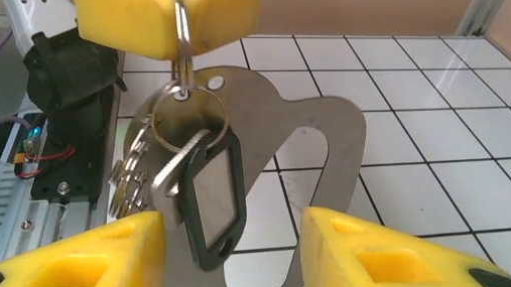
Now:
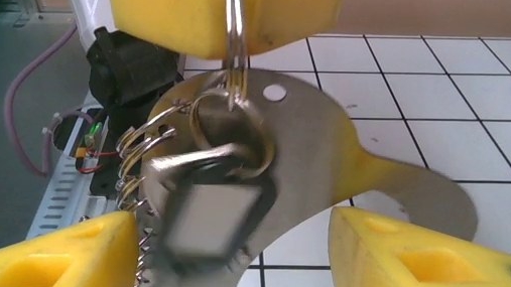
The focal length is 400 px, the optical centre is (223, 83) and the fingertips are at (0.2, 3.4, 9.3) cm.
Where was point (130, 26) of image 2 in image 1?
[96, 36]
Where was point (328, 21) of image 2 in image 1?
[249, 29]
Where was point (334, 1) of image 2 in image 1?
[252, 15]
